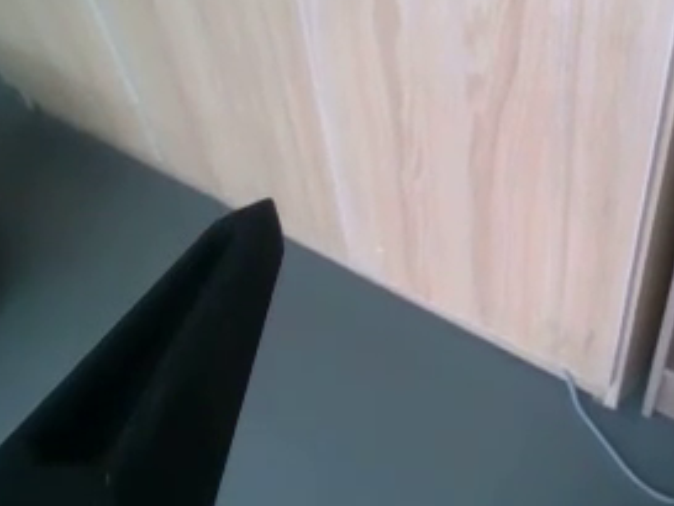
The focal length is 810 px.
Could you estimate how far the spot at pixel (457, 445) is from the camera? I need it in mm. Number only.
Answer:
1116
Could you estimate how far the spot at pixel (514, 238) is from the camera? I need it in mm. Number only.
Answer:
967
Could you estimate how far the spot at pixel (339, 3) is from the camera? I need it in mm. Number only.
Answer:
902
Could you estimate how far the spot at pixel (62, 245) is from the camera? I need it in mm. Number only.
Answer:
1442
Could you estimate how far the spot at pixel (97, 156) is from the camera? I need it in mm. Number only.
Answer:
1561
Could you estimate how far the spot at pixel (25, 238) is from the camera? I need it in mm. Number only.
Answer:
1462
